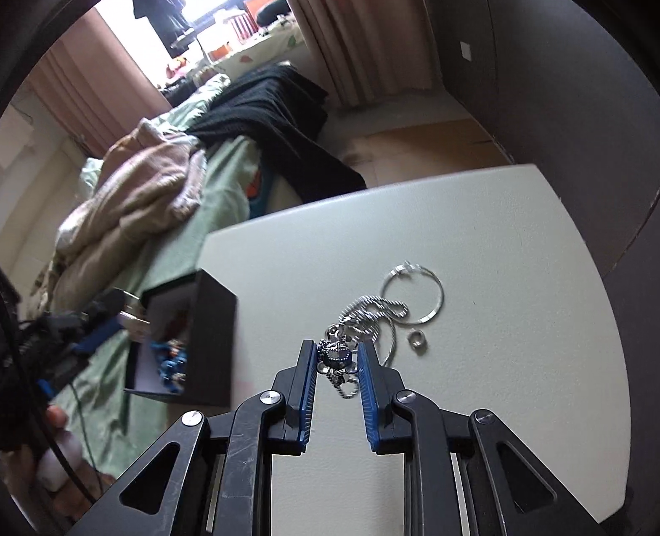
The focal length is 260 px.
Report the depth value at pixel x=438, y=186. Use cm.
25.3 centimetres

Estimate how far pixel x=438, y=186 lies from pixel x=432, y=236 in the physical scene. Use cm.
6.9 centimetres

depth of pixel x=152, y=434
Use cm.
21.3 centimetres

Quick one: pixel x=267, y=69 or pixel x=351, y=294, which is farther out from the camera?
pixel x=267, y=69

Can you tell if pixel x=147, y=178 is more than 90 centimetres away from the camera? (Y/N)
N

